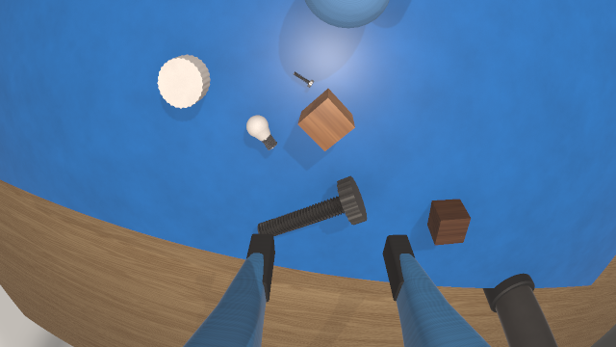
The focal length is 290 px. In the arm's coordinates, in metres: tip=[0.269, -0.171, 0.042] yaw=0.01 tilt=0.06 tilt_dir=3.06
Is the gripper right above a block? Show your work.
Block: pixel (326, 120)
Where the gripper would land: (331, 129)
Offset right in the image ≈ -0.004 m
Offset up in the image ≈ 0.008 m
Image right, in the arm's axes = (cos(yaw), sin(yaw)) = (cos(0.01), sin(0.01)) = (1.000, 0.010)
Image up, in the arm's axes = (-sin(yaw), cos(yaw)) = (-0.010, 1.000)
Move = offset right * image right + offset up * image up = -0.004 * (1.000, 0.010) + 0.008 * (-0.010, 1.000) = (-0.004, 0.008) m
New position = tip + move = (0.269, -0.171) + (-0.004, 0.008) = (0.265, -0.163) m
Length of the move = sqrt((-0.004)^2 + 0.008^2) = 0.009 m
Lined up (within 0.02 m)? 0.009 < 0.02, so yes
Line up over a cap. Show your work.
Cap: pixel (184, 81)
Where the gripper would land: (331, 129)
Offset right in the image ≈ -0.136 m
Offset up in the image ≈ 0.039 m
Image right, in the arm's axes = (cos(yaw), sin(yaw)) = (cos(0.01), sin(0.01)) = (1.000, 0.010)
Image up, in the arm's axes = (-sin(yaw), cos(yaw)) = (-0.010, 1.000)
Move = offset right * image right + offset up * image up = -0.136 * (1.000, 0.010) + 0.039 * (-0.010, 1.000) = (-0.136, 0.038) m
New position = tip + move = (0.269, -0.171) + (-0.136, 0.038) = (0.133, -0.133) m
Length of the move = sqrt((-0.136)^2 + 0.038^2) = 0.141 m
Already lined up (within 0.02 m)? 0.141 >= 0.02, so no
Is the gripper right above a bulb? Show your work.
Bulb: pixel (261, 131)
Where the gripper would land: (331, 129)
Offset right in the image ≈ -0.063 m
Offset up in the image ≈ -0.010 m
Image right, in the arm's axes = (cos(yaw), sin(yaw)) = (cos(0.01), sin(0.01)) = (1.000, 0.010)
Image up, in the arm's axes = (-sin(yaw), cos(yaw)) = (-0.010, 1.000)
Move = offset right * image right + offset up * image up = -0.063 * (1.000, 0.010) + (-0.010) * (-0.010, 1.000) = (-0.063, -0.011) m
New position = tip + move = (0.269, -0.171) + (-0.063, -0.011) = (0.206, -0.182) m
Length of the move = sqrt((-0.063)^2 + (-0.011)^2) = 0.064 m
Lined up (within 0.02 m)? 0.064 >= 0.02, so no
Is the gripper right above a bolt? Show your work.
Bolt: pixel (304, 79)
Where the gripper would land: (331, 129)
Offset right in the image ≈ -0.025 m
Offset up in the image ≈ 0.036 m
Image right, in the arm's axes = (cos(yaw), sin(yaw)) = (cos(0.01), sin(0.01)) = (1.000, 0.010)
Image up, in the arm's axes = (-sin(yaw), cos(yaw)) = (-0.010, 1.000)
Move = offset right * image right + offset up * image up = -0.025 * (1.000, 0.010) + 0.036 * (-0.010, 1.000) = (-0.025, 0.036) m
New position = tip + move = (0.269, -0.171) + (-0.025, 0.036) = (0.244, -0.135) m
Length of the move = sqrt((-0.025)^2 + 0.036^2) = 0.044 m
Lined up (within 0.02 m)? 0.044 >= 0.02, so no
